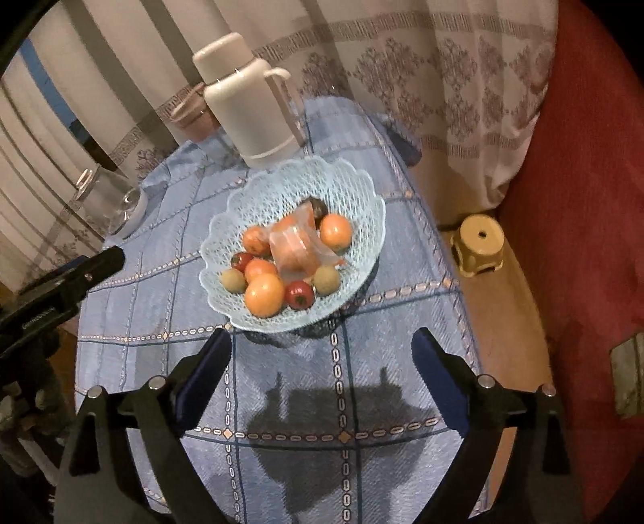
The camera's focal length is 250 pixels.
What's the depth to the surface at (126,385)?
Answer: 28.1 centimeters, roughly.
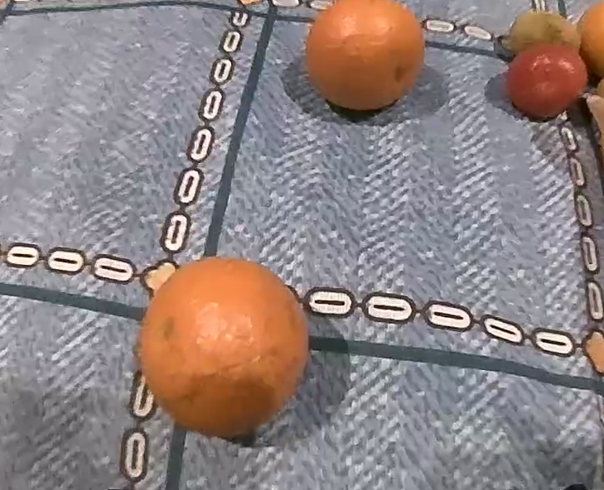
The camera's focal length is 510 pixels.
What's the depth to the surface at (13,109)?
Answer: 16.8 centimeters, roughly.
